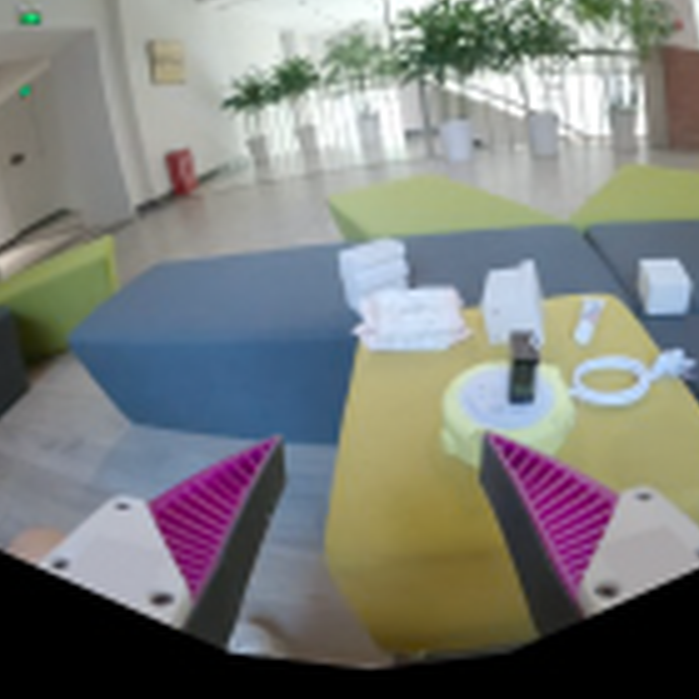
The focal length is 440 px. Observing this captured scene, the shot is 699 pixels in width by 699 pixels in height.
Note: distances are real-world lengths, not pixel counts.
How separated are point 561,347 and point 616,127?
4.304 meters

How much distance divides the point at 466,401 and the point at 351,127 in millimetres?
5847

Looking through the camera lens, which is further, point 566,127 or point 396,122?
point 396,122

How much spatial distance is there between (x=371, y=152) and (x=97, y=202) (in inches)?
136.43

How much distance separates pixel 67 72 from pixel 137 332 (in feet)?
16.290

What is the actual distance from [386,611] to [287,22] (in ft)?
27.858

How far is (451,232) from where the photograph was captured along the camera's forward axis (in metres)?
1.070

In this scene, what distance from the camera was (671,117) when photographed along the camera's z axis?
3.100m

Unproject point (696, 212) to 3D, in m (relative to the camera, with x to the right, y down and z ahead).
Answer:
(1.017, -0.351, 0.926)

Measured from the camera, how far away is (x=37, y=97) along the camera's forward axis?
4.792 meters

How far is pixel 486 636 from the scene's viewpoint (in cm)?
45.0

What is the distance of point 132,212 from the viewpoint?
4.362 meters

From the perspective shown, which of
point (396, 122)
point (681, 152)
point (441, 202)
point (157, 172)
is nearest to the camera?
point (441, 202)

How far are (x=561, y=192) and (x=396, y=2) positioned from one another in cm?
524.5

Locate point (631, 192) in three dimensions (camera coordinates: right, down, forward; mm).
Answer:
(910, -469, 1124)

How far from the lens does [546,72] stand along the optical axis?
11.314ft

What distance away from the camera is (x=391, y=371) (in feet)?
1.874

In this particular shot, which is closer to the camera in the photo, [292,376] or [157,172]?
[292,376]

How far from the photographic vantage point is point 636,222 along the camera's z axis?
35.42 inches

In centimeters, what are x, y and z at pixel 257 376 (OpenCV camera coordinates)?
(-18.8, 5.9, 88.0)

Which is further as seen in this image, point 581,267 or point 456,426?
point 581,267

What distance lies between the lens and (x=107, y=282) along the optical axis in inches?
64.82

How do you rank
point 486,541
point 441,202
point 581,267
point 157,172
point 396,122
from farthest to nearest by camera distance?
point 396,122, point 157,172, point 441,202, point 581,267, point 486,541
